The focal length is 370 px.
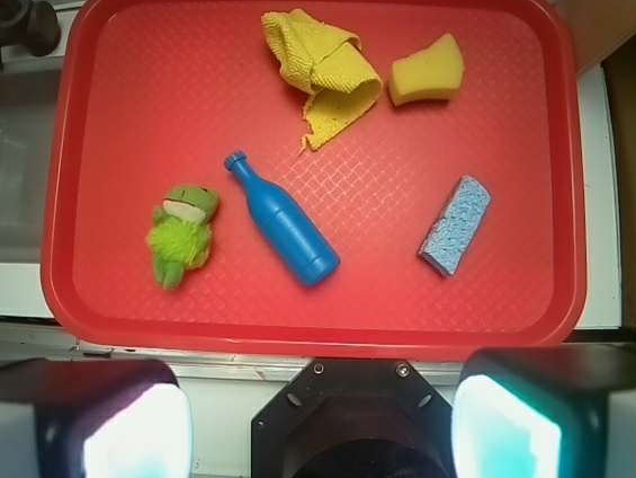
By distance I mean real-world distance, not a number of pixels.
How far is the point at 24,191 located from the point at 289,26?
258 millimetres

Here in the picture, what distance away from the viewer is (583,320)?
287mm

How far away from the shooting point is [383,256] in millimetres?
290

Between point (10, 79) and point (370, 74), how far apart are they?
1.038 feet

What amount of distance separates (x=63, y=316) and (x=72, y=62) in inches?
8.11

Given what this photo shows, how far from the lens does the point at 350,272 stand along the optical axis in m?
0.288

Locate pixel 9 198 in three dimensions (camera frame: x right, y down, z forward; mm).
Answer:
(-263, -35, 293)

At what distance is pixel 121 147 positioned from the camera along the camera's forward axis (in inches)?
11.59

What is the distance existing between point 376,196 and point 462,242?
7.3 cm

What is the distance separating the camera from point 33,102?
30.1 centimetres

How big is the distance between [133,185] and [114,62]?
0.110m

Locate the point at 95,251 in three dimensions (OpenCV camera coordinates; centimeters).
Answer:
(-17.8, 1.0, 28.5)

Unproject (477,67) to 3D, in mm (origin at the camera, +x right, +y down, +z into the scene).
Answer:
(133, -143, 308)

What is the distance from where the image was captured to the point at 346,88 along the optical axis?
0.904 feet

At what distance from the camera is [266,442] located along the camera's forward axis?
0.252 metres

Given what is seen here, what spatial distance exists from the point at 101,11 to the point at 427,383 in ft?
1.316

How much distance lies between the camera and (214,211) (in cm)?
27.9

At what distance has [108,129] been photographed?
29.6cm
